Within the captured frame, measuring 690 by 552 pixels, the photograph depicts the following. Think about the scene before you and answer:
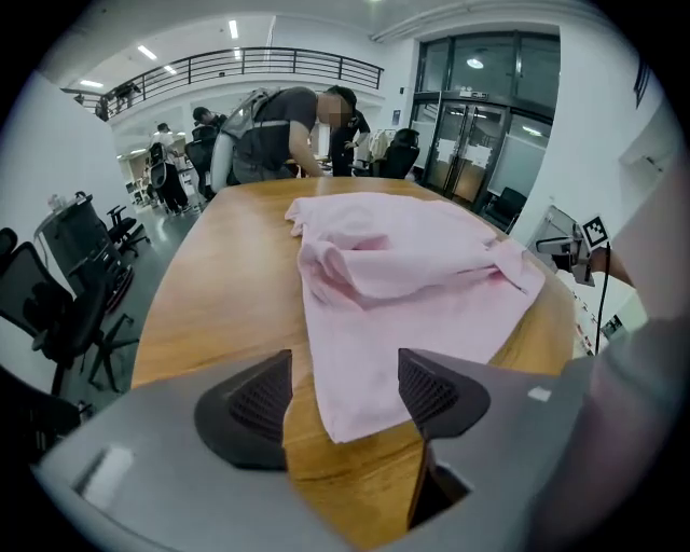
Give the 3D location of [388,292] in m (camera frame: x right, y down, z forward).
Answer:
(0.056, 0.024, 0.193)

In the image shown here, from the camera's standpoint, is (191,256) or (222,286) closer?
(222,286)

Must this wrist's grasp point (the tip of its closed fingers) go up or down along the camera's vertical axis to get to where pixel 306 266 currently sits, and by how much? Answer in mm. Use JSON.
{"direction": "up", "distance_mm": 61}

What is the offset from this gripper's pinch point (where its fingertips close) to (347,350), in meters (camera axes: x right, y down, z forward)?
(-0.004, 0.018, 0.030)

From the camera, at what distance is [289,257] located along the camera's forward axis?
0.249 meters

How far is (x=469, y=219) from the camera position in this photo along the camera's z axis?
38.3 centimetres

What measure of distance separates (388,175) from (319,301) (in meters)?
1.688

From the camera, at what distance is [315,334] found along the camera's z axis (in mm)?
144

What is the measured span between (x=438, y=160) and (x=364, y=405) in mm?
4912

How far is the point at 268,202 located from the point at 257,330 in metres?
0.403

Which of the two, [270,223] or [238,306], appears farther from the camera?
[270,223]

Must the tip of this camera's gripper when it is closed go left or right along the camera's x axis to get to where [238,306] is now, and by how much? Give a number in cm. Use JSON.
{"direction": "left", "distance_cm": 13.2}

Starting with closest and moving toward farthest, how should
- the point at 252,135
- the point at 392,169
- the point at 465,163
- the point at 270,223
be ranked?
the point at 270,223 < the point at 252,135 < the point at 392,169 < the point at 465,163

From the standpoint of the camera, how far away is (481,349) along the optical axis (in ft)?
0.471

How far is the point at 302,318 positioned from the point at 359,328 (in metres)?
0.063

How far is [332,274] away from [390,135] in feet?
18.448

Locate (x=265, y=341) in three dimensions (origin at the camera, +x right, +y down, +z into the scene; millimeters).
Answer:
(-78, 69, 148)

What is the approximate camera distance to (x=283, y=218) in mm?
352

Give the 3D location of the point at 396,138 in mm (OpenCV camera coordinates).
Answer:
(480, -1211, 1178)

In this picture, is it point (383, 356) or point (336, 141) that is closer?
point (383, 356)

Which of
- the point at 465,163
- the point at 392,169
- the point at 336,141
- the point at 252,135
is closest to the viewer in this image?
the point at 252,135

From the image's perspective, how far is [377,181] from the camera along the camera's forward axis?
740 mm

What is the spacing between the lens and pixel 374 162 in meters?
1.429

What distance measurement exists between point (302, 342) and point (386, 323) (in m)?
0.089

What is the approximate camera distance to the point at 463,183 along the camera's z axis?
293.9 cm

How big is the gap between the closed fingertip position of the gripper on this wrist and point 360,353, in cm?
3.7

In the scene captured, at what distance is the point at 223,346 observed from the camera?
13.6cm
